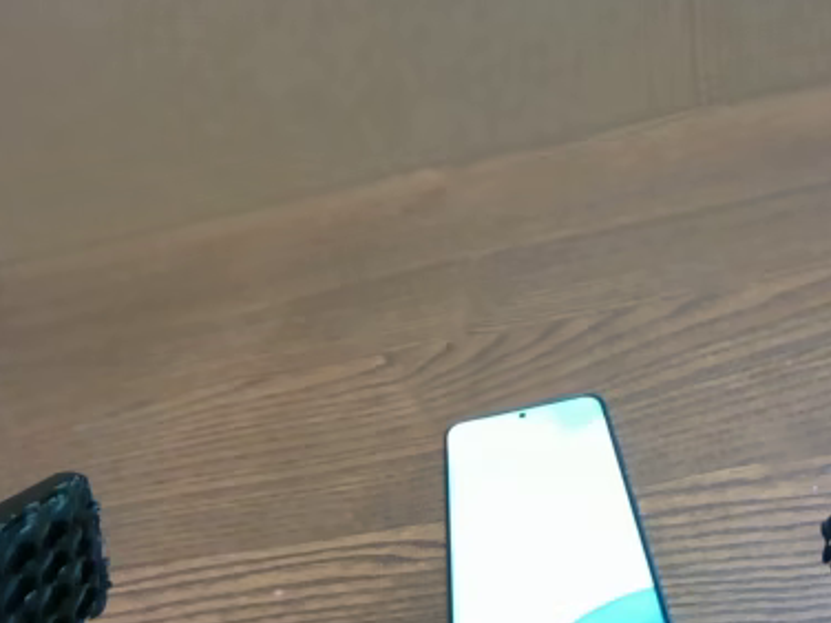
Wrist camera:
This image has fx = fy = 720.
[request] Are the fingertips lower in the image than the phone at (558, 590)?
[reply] No.
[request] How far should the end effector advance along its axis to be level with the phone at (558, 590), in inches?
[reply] 4.1 in forward.
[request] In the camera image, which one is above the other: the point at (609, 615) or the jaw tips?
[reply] The jaw tips appear above the point at (609, 615) in the camera image.
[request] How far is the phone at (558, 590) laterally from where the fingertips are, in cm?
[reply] It's 3.9 cm to the right.
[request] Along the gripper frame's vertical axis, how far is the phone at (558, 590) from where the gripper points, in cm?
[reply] The gripper should go 14.4 cm down.
